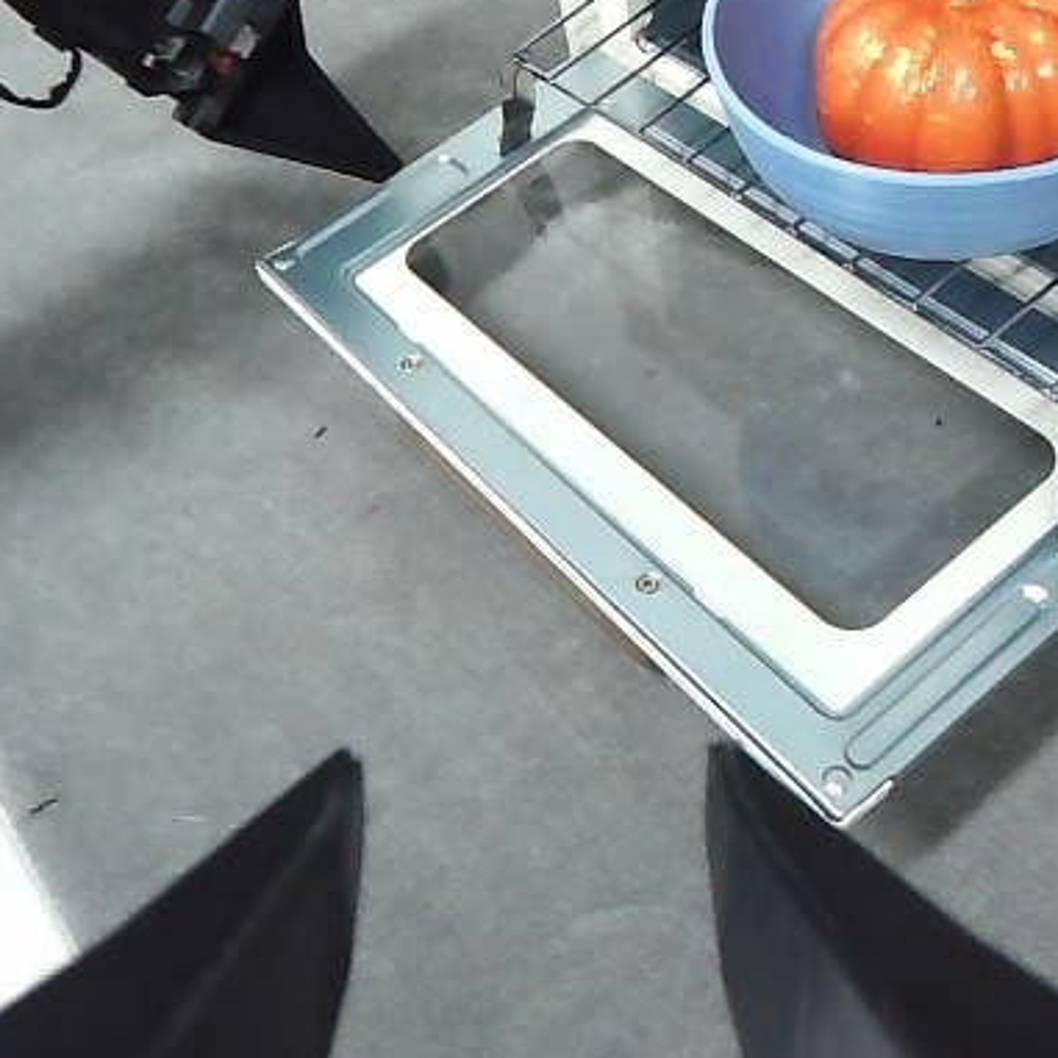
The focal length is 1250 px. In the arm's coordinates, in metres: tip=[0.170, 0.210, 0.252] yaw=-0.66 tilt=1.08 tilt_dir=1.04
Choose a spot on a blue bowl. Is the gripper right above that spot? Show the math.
Blue bowl: at (840, 170)
Spot straight below the gripper: below the picture
Offset right in the picture ≈ 0.058 m
Offset up in the picture ≈ 0.201 m
Picture right, in the arm's axes = (cos(yaw), sin(yaw)) = (cos(-0.66), sin(-0.66)) = (0.790, -0.613)
Picture up, in the arm's axes = (-sin(yaw), cos(yaw)) = (0.613, 0.790)
Move = offset right · picture right + offset up · picture up = 0.058 · (0.790, -0.613) + 0.201 · (0.613, 0.790) = (0.169, 0.123) m
Target = tip + move = (0.170, 0.210) + (0.169, 0.123) = (0.339, 0.333) m
Distance to move = √(0.169² + 0.123²) = 0.209 m
Lined up (within 0.02 m)? 0.209 ≥ 0.02, so no
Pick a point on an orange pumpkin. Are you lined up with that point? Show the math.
Orange pumpkin: at (976, 51)
Spot straight below the gripper: below the picture
Offset right in the picture ≈ 0.095 m
Offset up in the picture ≈ 0.225 m
Picture right, in the arm's axes = (cos(yaw), sin(yaw)) = (cos(-0.66), sin(-0.66)) = (0.790, -0.613)
Picture up, in the arm's axes = (-sin(yaw), cos(yaw)) = (0.613, 0.790)
Move = offset right · picture right + offset up · picture up = 0.095 · (0.790, -0.613) + 0.225 · (0.613, 0.790) = (0.213, 0.120) m
Target = tip + move = (0.170, 0.210) + (0.213, 0.120) = (0.383, 0.330) m
Distance to move = √(0.213² + 0.120²) = 0.244 m
Lined up (within 0.02 m)? 0.244 ≥ 0.02, so no
